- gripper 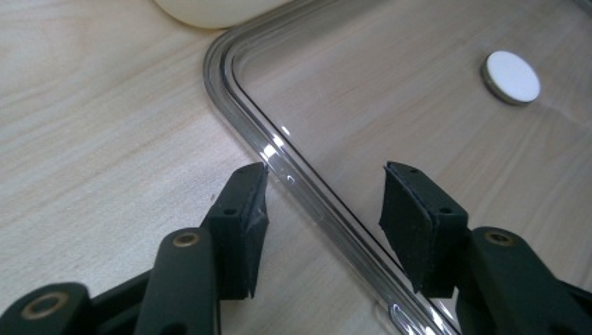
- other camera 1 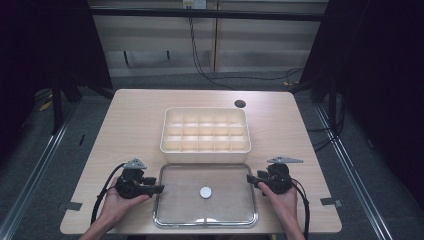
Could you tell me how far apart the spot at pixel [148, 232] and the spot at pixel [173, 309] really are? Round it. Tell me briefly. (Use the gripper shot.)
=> 6 cm or so.
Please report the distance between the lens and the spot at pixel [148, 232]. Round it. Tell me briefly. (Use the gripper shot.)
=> It's roughly 10 cm from the lens.
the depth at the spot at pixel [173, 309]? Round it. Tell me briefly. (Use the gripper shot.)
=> The spot at pixel [173, 309] sits about 5 cm away.
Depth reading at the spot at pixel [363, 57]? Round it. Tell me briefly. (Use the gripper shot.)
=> Somewhere near 16 cm.
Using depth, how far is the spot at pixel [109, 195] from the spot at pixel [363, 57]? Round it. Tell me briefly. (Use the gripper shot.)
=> That's roughly 13 cm.
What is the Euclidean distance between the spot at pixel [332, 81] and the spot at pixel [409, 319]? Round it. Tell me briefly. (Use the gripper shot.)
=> roughly 11 cm
